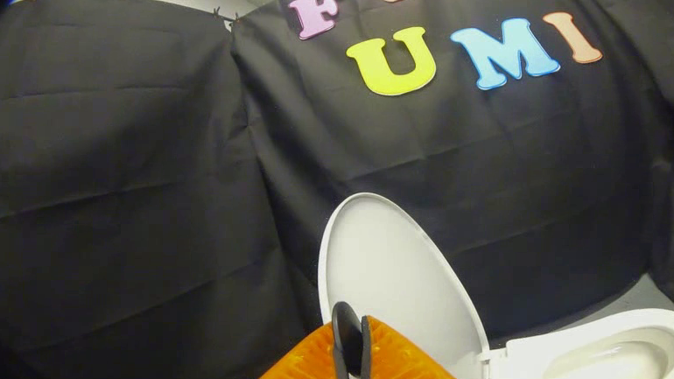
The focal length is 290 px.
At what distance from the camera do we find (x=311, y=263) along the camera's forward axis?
40.70 inches

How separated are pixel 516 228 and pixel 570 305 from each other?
1.658 ft

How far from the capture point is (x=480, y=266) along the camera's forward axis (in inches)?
34.55

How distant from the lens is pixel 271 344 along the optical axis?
821 millimetres

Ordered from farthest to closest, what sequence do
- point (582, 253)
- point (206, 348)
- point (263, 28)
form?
point (263, 28) > point (582, 253) > point (206, 348)

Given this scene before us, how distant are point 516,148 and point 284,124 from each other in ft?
2.68

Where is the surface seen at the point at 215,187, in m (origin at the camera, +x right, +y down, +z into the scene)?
(-0.393, -0.009, 0.872)

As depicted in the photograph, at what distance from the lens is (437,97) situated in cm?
88.2

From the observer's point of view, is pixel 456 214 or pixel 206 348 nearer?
pixel 206 348

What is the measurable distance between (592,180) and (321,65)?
3.676ft

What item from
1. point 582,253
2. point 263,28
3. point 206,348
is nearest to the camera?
point 206,348

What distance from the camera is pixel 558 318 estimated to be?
2.622ft

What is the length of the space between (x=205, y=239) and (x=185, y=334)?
333 millimetres

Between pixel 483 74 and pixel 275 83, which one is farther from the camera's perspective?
pixel 275 83

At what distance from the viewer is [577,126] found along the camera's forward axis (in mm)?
732

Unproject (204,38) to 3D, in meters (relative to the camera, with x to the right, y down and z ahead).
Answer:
(-0.577, -0.741, 0.969)

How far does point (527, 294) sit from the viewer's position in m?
0.83

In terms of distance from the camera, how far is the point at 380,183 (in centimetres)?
95.4

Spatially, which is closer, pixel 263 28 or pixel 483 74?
pixel 483 74

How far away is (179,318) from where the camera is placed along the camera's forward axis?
626 millimetres

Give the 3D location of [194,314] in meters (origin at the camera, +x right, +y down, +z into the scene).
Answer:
(-0.411, 0.397, 0.668)

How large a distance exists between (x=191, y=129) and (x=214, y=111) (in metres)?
0.14

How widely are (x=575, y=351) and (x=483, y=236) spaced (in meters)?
0.59
